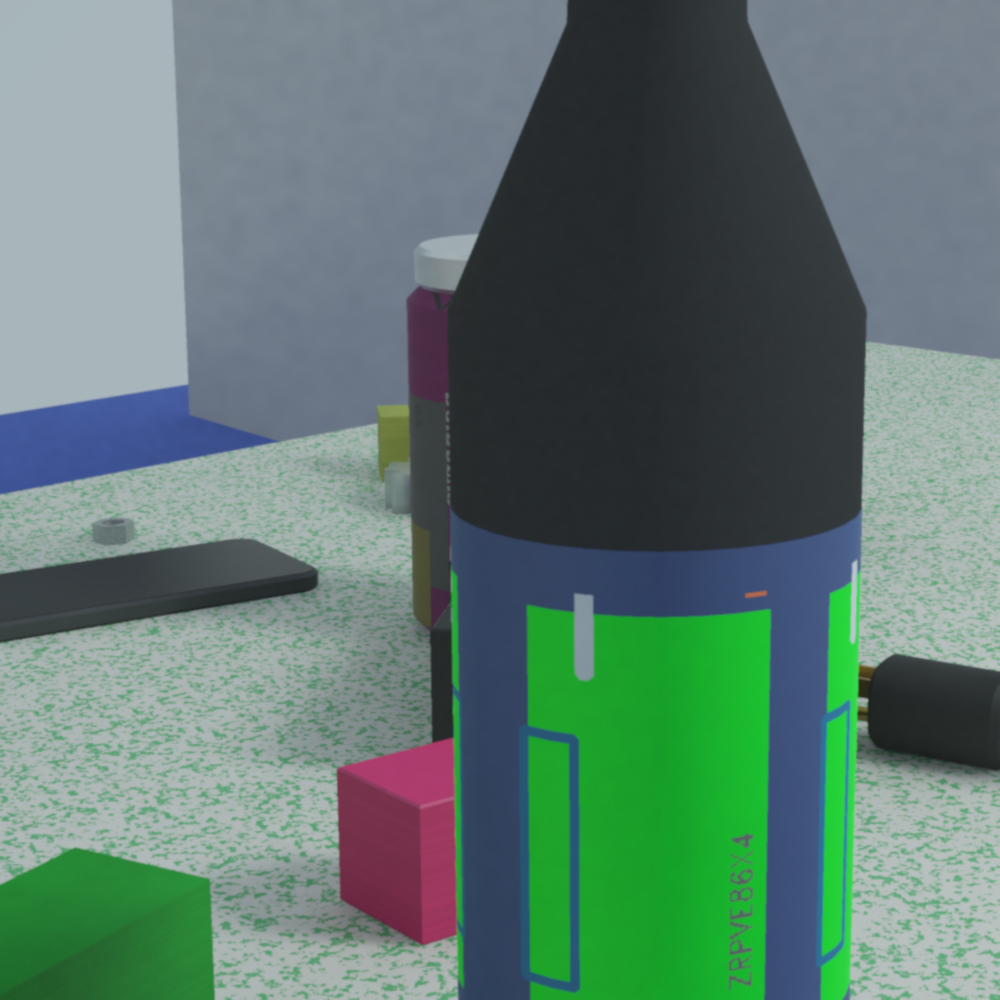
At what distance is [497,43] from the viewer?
184.96 inches

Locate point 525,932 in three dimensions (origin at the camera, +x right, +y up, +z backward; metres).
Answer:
(0.005, -0.078, -0.415)

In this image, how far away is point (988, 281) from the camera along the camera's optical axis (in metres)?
3.741

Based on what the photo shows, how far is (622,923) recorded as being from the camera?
40.5 cm

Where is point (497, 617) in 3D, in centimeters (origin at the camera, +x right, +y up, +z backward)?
(0.0, -2.1, -40.6)

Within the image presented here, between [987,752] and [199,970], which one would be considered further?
[987,752]

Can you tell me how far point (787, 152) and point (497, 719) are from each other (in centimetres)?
11.2

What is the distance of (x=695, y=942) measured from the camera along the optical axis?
406mm

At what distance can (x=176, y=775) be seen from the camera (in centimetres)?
72.3

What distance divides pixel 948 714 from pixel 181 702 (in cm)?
26.2

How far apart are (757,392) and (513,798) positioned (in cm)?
8.6

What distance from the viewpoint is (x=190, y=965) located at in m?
0.520

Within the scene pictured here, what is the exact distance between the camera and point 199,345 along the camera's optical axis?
5881 mm

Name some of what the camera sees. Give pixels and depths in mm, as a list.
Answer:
- plug (933,709): 717 mm

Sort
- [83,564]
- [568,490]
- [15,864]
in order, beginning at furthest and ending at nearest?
[83,564], [15,864], [568,490]

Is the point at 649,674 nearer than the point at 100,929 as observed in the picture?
Yes

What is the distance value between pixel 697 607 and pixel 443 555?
1.503 ft

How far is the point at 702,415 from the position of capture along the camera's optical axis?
0.384 metres
